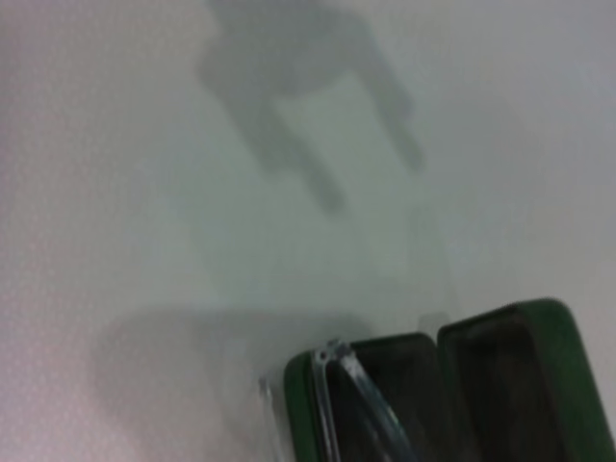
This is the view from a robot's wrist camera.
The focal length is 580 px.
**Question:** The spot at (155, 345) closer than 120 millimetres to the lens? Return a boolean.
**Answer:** False

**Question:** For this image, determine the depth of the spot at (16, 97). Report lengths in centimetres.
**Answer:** 18.9 centimetres.

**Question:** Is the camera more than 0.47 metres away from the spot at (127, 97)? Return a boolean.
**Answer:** False

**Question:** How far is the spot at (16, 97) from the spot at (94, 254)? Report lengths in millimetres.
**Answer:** 56 millimetres.

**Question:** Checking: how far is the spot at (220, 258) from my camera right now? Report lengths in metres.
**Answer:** 0.210 metres.

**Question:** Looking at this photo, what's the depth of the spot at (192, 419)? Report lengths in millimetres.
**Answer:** 186 millimetres.

